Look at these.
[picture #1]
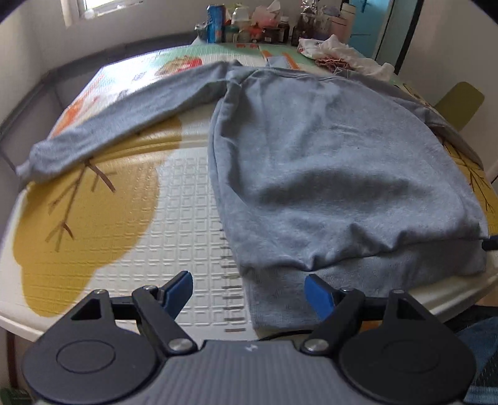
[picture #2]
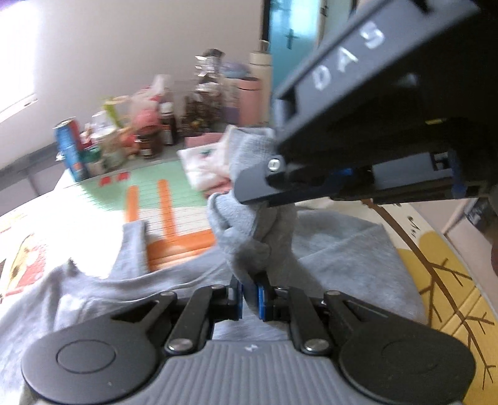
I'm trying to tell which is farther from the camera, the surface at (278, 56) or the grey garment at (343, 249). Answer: The surface at (278, 56).
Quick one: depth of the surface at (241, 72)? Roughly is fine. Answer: Approx. 62 centimeters.
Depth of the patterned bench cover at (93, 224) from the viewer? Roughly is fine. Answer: Approx. 39 centimeters.
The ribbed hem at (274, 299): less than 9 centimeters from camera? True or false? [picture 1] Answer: False.
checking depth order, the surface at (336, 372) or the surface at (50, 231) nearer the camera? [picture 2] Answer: The surface at (336, 372).
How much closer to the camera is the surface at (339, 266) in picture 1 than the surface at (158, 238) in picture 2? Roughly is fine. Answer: 17 centimeters.
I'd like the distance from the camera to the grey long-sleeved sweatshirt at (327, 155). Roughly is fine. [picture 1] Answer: Approx. 31 centimeters.
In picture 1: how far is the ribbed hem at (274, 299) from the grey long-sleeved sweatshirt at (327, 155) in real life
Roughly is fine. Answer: Approx. 21 centimeters.
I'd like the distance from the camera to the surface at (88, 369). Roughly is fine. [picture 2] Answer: Approx. 4 centimeters.
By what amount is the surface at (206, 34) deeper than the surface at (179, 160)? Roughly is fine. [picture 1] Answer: Approx. 36 centimeters.
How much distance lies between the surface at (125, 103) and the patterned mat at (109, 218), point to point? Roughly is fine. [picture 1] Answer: Approx. 29 centimeters.
